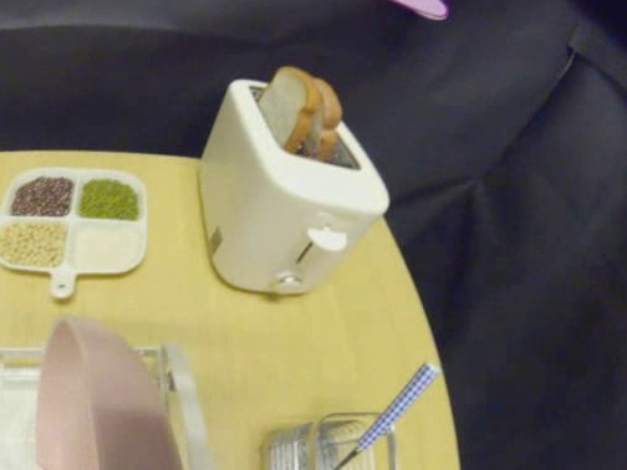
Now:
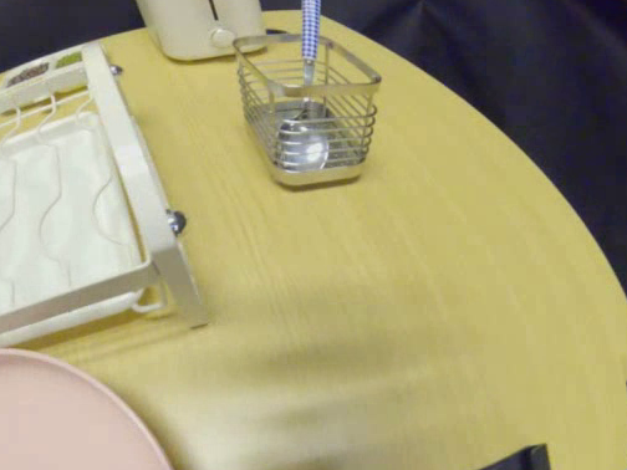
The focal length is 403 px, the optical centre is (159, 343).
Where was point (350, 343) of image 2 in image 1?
out of view
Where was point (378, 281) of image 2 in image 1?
out of view
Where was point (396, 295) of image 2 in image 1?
out of view
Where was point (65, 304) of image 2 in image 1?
out of view
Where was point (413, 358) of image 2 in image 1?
out of view
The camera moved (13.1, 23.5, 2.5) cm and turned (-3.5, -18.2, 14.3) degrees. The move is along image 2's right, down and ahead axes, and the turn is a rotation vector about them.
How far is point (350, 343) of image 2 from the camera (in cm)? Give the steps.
Match in image 1: out of view, so can't triangulate
Depth by eye ≈ 20.0 cm
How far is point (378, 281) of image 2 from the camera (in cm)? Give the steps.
Match in image 1: out of view, so can't triangulate
Depth by eye ≈ 21.0 cm
